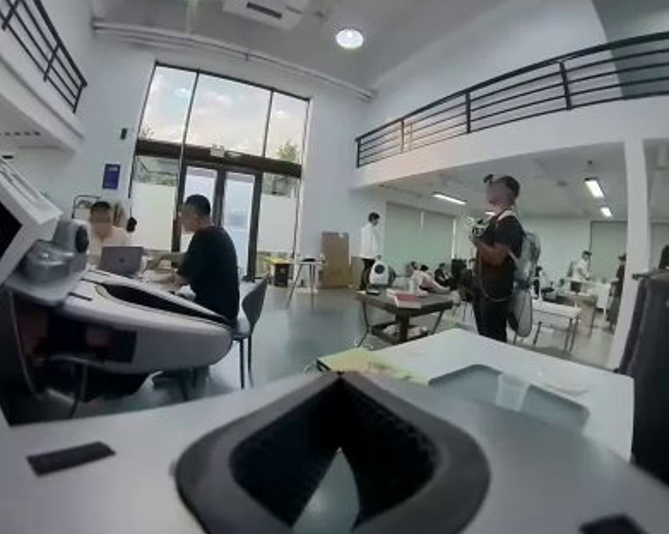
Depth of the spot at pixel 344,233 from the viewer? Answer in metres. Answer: about 6.172 m
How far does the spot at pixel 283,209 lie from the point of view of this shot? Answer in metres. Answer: about 5.810 m
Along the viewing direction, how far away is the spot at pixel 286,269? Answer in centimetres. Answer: about 559.9 cm
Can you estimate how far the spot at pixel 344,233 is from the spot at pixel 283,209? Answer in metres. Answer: about 1.572 m
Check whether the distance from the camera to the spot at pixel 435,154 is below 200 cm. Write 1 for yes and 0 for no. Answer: 0
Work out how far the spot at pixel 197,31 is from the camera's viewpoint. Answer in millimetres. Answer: about 3613 mm
